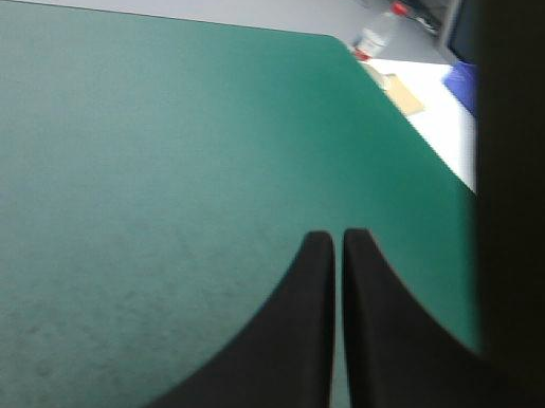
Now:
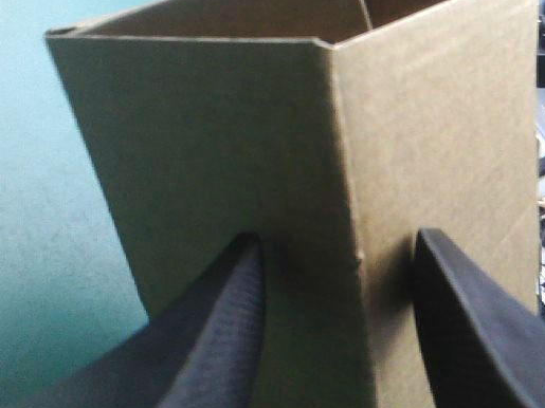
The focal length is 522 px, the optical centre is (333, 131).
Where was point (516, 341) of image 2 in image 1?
on the gripper
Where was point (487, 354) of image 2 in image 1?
on the gripper
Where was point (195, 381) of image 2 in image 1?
on the gripper
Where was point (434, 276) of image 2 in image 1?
on the gripper
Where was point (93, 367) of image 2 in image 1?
on the gripper
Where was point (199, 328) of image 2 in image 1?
on the gripper
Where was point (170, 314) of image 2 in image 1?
on the gripper
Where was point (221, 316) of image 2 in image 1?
on the gripper
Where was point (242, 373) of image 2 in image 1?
on the gripper
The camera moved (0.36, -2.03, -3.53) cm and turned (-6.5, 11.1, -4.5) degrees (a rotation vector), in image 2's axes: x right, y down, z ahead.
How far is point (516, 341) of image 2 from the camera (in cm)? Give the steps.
In image 1: it moves with the camera, so can't triangulate
Depth ≈ 7.3 cm
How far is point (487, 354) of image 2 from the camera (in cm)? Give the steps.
In image 1: it moves with the camera, so can't triangulate
Depth ≈ 7.0 cm
